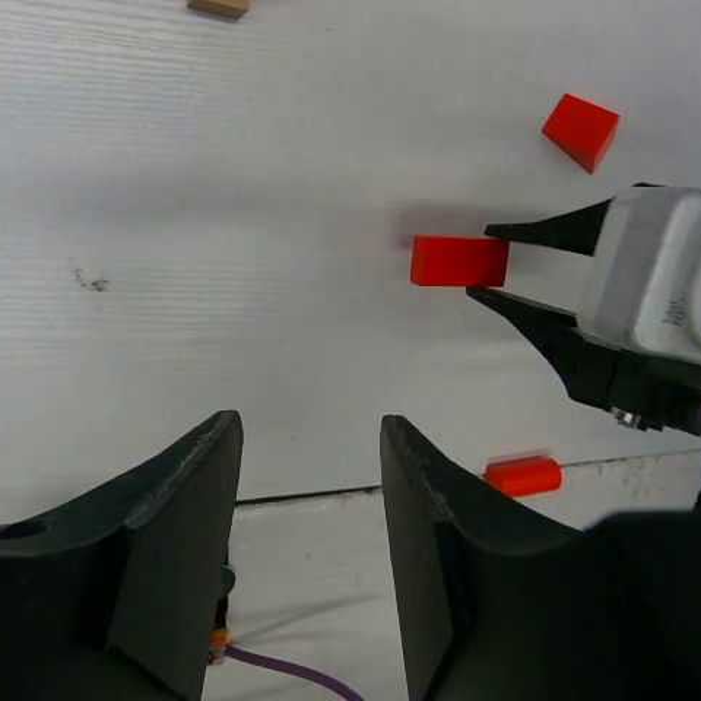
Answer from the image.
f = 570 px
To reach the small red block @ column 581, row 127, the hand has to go right.
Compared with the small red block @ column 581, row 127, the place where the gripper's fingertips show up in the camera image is lower.
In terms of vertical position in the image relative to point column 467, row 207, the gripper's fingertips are further down.
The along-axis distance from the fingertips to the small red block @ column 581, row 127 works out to 8.9 in.
